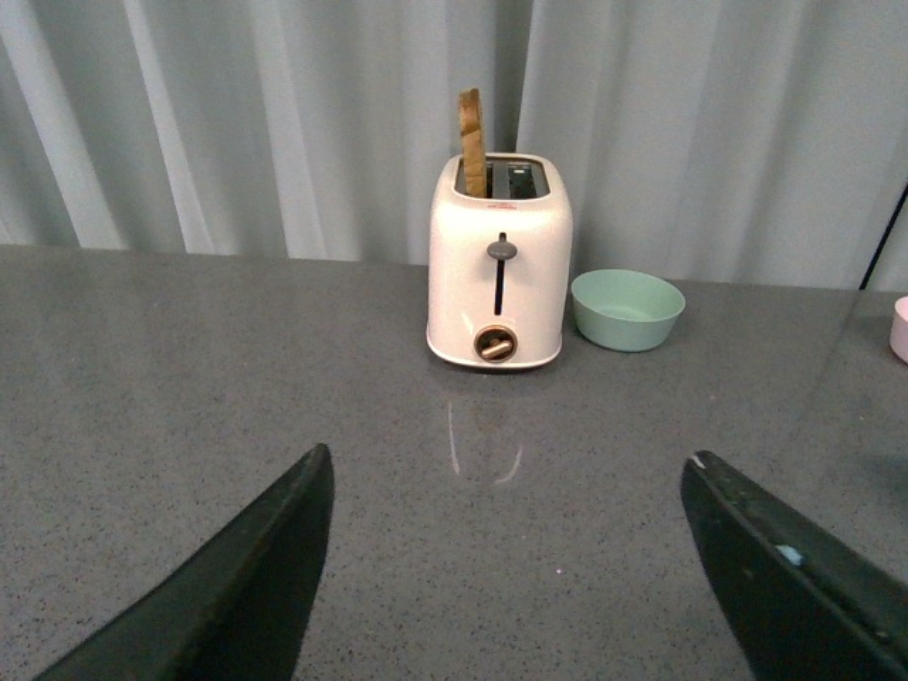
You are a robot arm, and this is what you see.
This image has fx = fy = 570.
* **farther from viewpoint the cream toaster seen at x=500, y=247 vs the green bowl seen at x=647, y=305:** green bowl
